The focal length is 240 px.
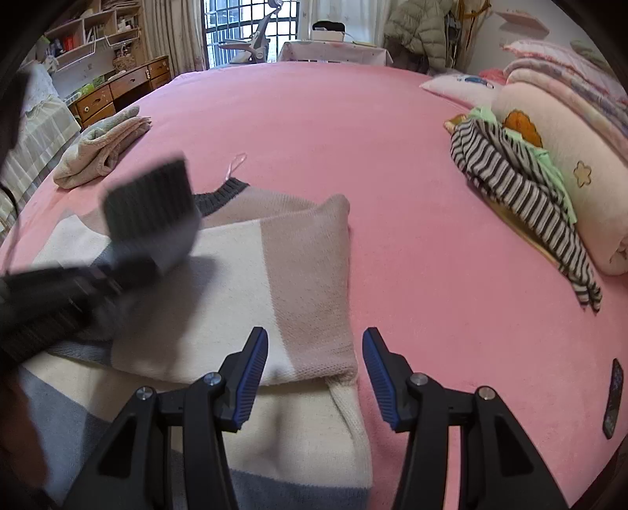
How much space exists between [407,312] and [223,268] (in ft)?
0.554

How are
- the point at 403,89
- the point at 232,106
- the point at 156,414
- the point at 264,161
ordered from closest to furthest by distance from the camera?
the point at 156,414
the point at 264,161
the point at 232,106
the point at 403,89

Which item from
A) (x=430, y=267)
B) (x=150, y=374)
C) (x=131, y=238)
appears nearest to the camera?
(x=131, y=238)

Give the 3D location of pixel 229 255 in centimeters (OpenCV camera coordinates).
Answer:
(-7.9, -1.4, 21.1)

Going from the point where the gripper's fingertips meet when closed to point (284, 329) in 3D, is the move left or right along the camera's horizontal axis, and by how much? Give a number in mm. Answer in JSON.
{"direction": "left", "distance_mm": 23}

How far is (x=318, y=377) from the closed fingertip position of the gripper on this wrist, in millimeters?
40

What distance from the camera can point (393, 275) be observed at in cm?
22.2

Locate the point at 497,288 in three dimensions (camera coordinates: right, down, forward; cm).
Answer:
(21.5, 2.1, 22.4)

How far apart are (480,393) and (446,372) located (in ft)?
0.418

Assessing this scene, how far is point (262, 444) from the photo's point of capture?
5.14 inches

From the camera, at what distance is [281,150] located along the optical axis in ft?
1.122

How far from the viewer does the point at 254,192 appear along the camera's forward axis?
10.68 inches

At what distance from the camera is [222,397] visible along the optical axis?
0.246ft

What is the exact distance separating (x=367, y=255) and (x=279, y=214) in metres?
0.102

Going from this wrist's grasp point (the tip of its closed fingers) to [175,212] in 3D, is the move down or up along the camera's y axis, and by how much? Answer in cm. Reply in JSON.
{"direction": "up", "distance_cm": 7.6}

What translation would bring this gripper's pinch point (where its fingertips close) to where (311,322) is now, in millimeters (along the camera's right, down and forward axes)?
(-4, 1, 41)

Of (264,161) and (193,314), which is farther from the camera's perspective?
(264,161)

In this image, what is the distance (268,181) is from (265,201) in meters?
0.051

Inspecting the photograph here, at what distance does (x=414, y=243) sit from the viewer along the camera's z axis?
252 mm

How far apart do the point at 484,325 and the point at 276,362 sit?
0.670 ft

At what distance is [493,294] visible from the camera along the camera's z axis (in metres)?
0.219

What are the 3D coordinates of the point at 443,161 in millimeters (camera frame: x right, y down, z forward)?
(242, -206, 374)

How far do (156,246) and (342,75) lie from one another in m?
0.961

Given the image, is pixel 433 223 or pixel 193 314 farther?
pixel 433 223

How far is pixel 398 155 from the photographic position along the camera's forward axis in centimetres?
35.9

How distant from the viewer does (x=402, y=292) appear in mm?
214

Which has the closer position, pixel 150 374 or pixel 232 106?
pixel 150 374
